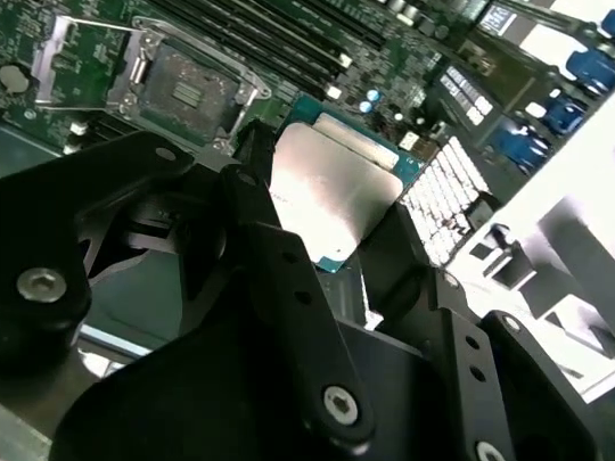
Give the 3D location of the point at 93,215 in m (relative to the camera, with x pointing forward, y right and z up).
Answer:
(0.083, -0.040, 0.003)

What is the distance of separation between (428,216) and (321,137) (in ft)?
0.49

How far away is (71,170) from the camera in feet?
0.29

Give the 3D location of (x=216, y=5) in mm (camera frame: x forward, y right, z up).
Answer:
(281, -58, 144)

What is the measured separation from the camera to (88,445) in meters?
0.05

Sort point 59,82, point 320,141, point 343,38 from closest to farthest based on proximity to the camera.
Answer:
1. point 320,141
2. point 343,38
3. point 59,82

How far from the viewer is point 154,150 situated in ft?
0.35

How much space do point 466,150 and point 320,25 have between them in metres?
0.12

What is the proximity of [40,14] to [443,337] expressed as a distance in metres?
0.33

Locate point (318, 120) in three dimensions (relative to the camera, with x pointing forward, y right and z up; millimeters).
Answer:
(136, 3, 34)

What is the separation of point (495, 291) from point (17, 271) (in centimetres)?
43.9

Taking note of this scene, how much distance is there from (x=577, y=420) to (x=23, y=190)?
0.11m

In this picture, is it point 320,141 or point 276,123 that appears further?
point 276,123

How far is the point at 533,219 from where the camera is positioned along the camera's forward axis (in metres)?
0.19

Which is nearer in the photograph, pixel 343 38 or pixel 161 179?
pixel 161 179

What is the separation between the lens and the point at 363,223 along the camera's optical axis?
6.13 inches

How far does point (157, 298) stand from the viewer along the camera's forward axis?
0.957ft

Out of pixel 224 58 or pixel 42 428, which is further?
pixel 224 58

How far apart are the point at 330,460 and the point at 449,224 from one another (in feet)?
0.65

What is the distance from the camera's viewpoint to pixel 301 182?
14.6 cm

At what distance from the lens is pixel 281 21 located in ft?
0.94

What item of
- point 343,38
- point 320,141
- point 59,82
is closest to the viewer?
point 320,141

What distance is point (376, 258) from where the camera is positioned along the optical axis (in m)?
0.15
